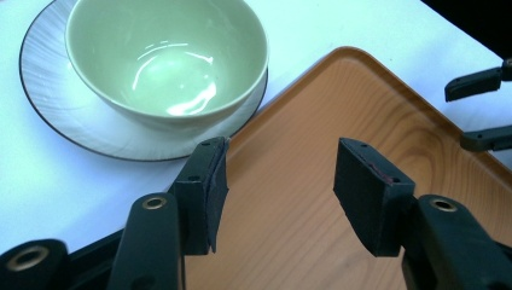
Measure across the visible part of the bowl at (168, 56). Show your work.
True span ≈ 11.4 cm
Edge pixels: (71, 63), (267, 63)
Span in pixels = 267 - 71 = 196 px
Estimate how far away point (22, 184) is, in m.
0.176
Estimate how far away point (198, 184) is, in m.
0.073
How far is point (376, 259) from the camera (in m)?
0.207
